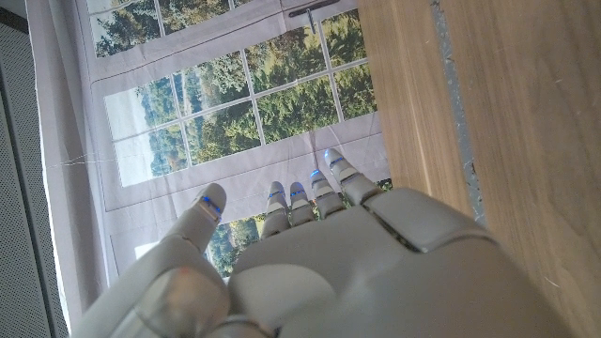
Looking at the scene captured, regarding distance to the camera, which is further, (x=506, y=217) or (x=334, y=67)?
(x=334, y=67)

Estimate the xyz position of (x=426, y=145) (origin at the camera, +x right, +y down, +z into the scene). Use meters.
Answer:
(0.196, -0.039, 0.314)

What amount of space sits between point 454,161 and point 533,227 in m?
0.10

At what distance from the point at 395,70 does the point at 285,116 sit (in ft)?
0.84

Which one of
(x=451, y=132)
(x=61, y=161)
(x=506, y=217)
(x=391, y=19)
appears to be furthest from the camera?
(x=61, y=161)

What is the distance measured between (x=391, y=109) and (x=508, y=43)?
25.7cm

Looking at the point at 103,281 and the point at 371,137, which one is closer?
the point at 371,137

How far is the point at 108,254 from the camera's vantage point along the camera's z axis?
1.855 ft

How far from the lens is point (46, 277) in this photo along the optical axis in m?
0.99

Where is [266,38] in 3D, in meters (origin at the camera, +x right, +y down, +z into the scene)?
(-0.074, -0.314, 0.533)

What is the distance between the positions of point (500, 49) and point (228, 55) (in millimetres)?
538

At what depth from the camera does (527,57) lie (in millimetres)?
154

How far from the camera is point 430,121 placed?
0.29 meters

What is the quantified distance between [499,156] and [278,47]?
0.49 metres

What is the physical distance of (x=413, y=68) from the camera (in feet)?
1.01

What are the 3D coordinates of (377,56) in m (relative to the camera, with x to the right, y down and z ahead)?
(0.170, -0.224, 0.438)

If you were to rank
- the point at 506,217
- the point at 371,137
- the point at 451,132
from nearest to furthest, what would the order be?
the point at 506,217 < the point at 451,132 < the point at 371,137

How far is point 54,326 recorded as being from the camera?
38.80 inches

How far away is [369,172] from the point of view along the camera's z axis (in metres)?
0.51

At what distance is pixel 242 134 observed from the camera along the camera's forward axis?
0.54 metres

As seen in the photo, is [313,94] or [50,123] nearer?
[313,94]

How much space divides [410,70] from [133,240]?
2.363 ft

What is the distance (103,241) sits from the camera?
0.57 m
